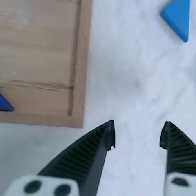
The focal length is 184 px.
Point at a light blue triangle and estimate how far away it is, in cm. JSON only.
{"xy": [177, 18], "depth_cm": 15.5}
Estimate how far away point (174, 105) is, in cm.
16.6
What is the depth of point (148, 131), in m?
0.165
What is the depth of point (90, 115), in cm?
16.2
